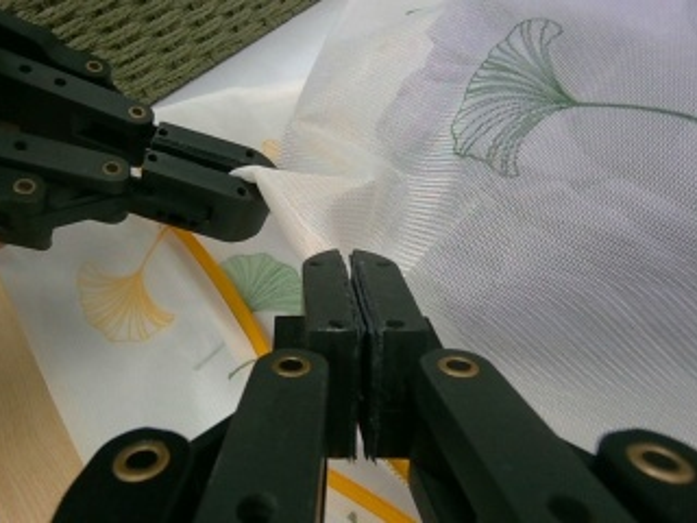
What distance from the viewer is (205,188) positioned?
0.492ft

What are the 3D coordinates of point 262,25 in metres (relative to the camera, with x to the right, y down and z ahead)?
(-0.062, -0.171, 0.335)

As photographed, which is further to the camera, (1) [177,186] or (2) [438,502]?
(1) [177,186]

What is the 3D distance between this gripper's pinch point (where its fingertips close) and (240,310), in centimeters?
9.5

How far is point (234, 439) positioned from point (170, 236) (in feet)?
0.627

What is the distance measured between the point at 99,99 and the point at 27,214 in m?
0.044

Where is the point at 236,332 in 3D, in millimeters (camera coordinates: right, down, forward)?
(-46, 29, 190)

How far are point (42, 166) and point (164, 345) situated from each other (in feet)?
0.301

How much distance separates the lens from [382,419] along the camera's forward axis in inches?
3.06

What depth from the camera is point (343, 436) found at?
0.078 metres

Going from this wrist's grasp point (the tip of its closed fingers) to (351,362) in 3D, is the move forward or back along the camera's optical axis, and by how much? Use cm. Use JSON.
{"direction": "back", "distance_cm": 3.4}

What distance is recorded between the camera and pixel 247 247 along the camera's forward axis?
218 mm

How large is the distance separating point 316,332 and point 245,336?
0.118 m

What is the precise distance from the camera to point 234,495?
1.83 inches

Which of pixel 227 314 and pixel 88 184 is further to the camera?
pixel 227 314

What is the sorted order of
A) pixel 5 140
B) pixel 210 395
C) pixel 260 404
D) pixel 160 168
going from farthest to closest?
1. pixel 210 395
2. pixel 160 168
3. pixel 5 140
4. pixel 260 404

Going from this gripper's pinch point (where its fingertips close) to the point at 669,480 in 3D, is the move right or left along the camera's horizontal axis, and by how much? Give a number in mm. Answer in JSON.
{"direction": "right", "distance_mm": 36}

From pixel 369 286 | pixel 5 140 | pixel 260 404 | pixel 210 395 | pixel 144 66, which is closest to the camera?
pixel 260 404

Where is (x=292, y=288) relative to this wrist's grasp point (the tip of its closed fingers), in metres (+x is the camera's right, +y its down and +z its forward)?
(-0.022, 0.005, 0.088)

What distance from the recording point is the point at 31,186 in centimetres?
11.8

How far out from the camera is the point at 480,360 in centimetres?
7.3

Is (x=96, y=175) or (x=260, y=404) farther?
(x=96, y=175)

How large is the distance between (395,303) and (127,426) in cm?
13.5

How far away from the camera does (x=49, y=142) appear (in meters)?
0.126

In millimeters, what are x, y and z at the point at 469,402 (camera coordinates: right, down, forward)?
(15, 18, 62)

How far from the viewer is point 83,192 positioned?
0.130 meters
